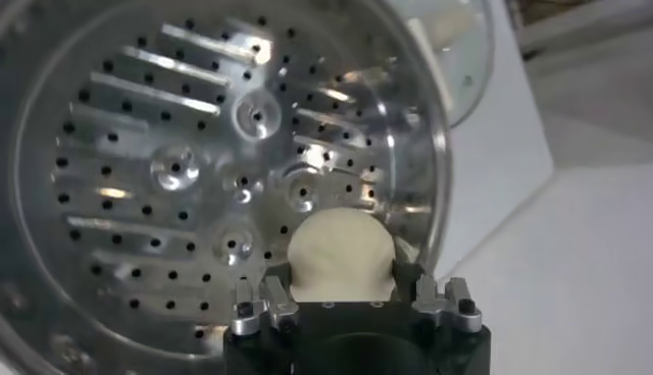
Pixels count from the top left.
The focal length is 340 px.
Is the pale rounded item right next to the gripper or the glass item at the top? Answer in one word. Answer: Gripper
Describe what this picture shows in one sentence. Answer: A black gripper is at a smooth, whitish bun-like item by the edge of a round metal pan with many small holes, with a white surface to the right.
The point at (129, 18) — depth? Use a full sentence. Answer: The estimated depth of the point at (129, 18) from the camera is 22.2 centimetres.
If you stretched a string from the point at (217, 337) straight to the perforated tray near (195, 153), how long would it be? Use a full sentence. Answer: The perforated tray near (195, 153) lies at a distance from the point at (217, 337) of about 14.8 centimetres.
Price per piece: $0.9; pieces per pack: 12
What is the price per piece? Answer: The price per piece is $0.9.
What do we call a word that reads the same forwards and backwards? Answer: A word that reads the same both ways is called a palindrome.
